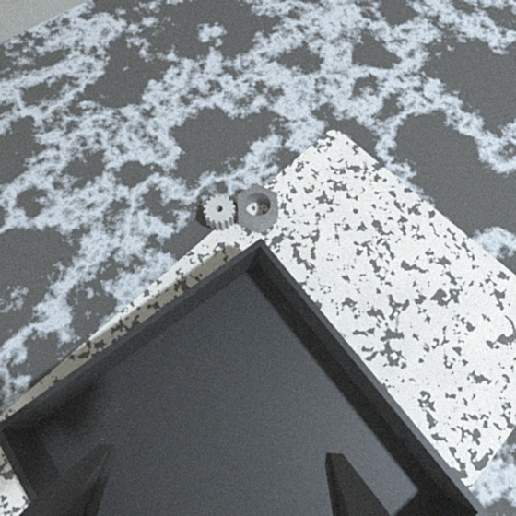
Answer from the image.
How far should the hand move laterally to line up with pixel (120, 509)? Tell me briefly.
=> Around 97 mm to the left.
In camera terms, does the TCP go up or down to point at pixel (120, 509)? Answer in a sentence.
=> Shift down.
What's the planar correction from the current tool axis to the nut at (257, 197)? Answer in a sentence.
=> The move is 7 mm to the right and 9 mm up.
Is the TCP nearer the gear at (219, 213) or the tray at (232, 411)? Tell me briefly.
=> Looks like the tray.
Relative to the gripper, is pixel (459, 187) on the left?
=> No
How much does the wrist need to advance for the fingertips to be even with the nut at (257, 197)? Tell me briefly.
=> 295 mm or so.
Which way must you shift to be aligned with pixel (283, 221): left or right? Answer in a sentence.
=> The answer is right.
